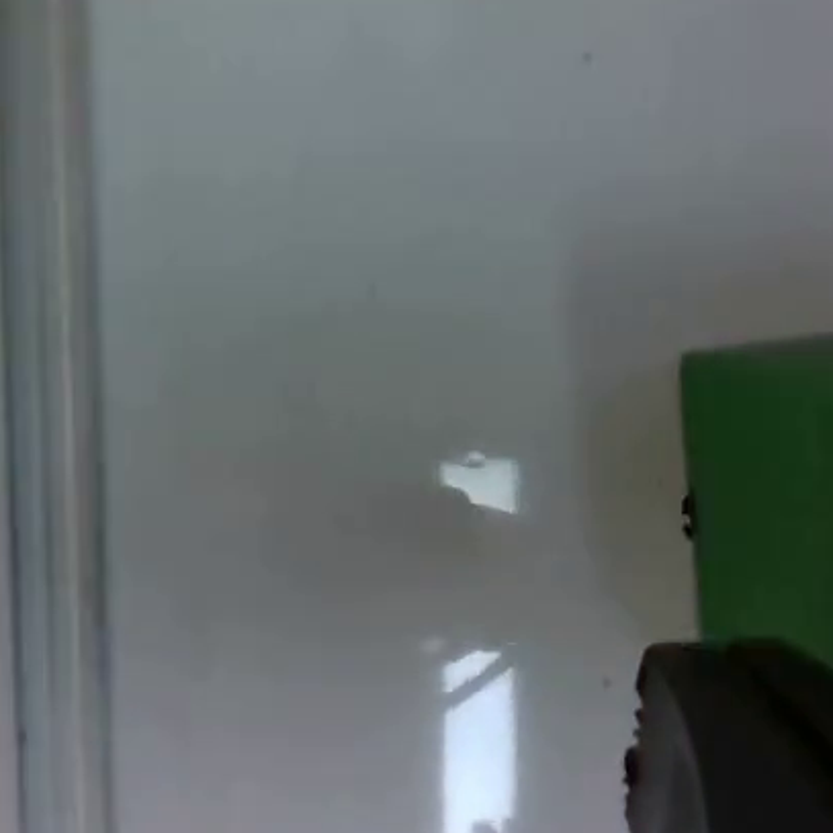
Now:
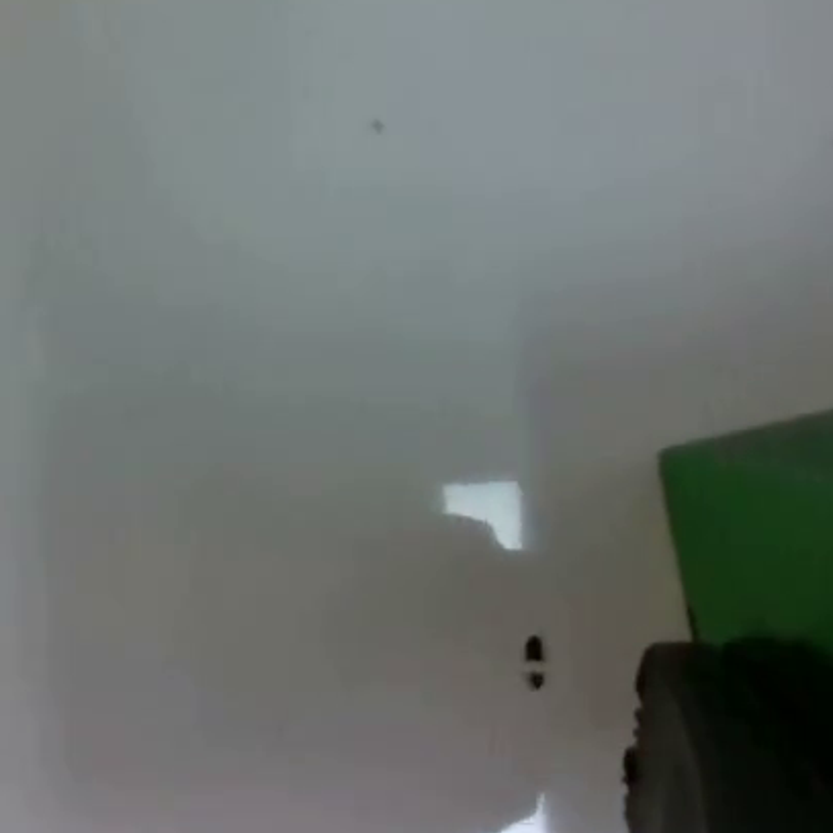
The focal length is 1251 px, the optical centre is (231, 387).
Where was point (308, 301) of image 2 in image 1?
[531, 214]
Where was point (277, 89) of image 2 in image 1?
[519, 32]
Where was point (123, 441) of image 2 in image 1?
[373, 321]
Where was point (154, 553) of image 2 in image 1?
[391, 417]
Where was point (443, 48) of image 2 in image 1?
[657, 7]
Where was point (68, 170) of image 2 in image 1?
[345, 90]
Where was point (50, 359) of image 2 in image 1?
[318, 247]
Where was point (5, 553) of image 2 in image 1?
[271, 407]
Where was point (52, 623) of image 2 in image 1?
[305, 468]
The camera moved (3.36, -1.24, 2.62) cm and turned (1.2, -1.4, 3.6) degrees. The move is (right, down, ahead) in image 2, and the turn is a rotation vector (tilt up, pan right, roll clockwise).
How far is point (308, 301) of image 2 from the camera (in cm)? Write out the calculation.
Match in image 1: (531, 214)
Lens distortion: small
With the camera's turn undone = (531, 214) rotated by (-1.2, 1.4, -3.6) degrees = (552, 220)
Disparity in x = 552 - 308 = 244 px
Pixels from centre = 552 - 231 = 321 px
Depth = (focal length * move right - pixels from centre * move ahead) / disparity = (1251 * 3.36 - 321 * 2.62) / 244 = (4203.36 - 841.02) / 244 = 3362.34 / 244 = 13.8 cm
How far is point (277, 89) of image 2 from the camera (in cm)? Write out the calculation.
Match in image 1: (519, 32)
Lens distortion: small
With the camera's turn undone = (519, 32) rotated by (-1.2, 1.4, -3.6) degrees = (527, 40)
Disparity in x = 527 - 277 = 250 px
Pixels from centre = 527 - 231 = 296 px
Depth = (focal length * move right - pixels from centre * move ahead) / disparity = (1251 * 3.36 - 296 * 2.62) / 250 = (4203.36 - 775.52) / 250 = 3427.84 / 250 = 13.7 cm
